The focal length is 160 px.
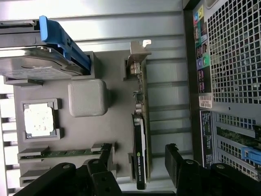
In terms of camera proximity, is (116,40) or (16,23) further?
(116,40)

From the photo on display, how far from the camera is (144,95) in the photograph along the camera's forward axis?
0.188m

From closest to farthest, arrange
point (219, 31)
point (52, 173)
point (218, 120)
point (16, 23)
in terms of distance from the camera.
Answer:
point (52, 173) < point (16, 23) < point (219, 31) < point (218, 120)

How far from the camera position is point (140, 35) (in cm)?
26.7

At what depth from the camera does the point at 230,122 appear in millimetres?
188

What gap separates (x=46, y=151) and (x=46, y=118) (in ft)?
0.180

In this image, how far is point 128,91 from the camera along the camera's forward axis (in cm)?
26.5

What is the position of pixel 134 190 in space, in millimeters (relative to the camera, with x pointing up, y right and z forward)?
(-153, 8, 271)

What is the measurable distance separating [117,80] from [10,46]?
165 millimetres

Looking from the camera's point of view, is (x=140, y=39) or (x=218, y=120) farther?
(x=140, y=39)

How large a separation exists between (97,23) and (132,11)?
6.1 cm

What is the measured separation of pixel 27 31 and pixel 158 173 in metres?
0.265

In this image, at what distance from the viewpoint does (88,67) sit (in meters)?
0.213

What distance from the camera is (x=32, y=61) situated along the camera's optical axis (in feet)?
0.443

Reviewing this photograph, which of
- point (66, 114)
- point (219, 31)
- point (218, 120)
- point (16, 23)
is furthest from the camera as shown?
point (66, 114)

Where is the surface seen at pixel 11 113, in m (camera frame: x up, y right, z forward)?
(-0.023, -0.199, 0.267)

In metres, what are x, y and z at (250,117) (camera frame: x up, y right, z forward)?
(-0.017, 0.116, 0.152)

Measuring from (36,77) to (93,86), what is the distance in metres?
0.134

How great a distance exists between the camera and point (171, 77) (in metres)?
0.269

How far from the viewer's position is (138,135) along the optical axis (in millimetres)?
189

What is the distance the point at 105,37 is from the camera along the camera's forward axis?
267mm

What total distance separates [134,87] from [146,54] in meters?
0.119
